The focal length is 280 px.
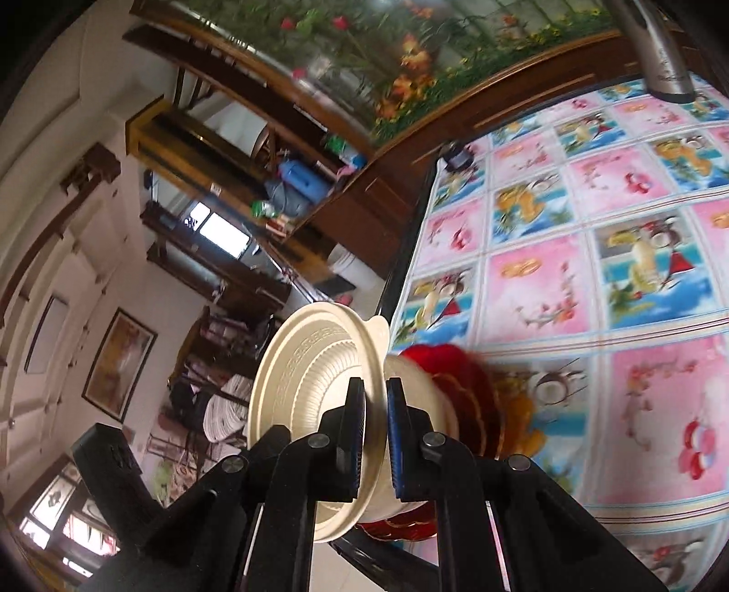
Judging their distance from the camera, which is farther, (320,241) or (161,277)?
(161,277)

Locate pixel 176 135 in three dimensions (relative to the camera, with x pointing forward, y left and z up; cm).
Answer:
(148.7, 156.0, 141.5)

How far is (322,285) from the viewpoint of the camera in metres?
2.50

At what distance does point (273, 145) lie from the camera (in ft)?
5.55

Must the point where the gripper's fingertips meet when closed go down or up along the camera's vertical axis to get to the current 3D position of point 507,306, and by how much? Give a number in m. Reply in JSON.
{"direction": "up", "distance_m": 0.044}

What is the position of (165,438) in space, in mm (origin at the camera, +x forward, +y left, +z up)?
(2898, 2946, -1790)

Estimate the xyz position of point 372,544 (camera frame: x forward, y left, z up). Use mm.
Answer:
(228, -1, -253)

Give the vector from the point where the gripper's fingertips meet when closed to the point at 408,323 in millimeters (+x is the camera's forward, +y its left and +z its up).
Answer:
(273, -52, 21)

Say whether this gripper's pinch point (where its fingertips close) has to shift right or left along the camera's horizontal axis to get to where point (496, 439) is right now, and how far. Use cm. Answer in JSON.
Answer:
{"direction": "right", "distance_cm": 9.9}

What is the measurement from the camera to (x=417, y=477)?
68 millimetres

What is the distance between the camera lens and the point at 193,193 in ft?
6.08

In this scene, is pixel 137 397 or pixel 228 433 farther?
pixel 137 397

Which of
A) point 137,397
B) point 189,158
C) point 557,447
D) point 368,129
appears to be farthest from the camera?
point 137,397

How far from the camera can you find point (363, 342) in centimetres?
13.0

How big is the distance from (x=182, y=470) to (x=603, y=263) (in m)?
4.52

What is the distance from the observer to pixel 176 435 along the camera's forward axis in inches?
119.59

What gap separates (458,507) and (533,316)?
0.836 feet

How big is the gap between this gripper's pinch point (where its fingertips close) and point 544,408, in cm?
17.0

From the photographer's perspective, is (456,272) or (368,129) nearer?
(456,272)

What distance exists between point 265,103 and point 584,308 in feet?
5.74

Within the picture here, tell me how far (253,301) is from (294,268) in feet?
5.43

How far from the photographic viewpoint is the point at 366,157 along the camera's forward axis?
1356mm

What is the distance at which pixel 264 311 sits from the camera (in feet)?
12.39

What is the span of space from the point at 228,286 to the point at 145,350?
1.95 meters

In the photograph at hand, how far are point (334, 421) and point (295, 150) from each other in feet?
6.22

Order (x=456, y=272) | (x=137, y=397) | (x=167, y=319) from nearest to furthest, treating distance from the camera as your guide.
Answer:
(x=456, y=272), (x=137, y=397), (x=167, y=319)

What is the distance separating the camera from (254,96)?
114.8 centimetres
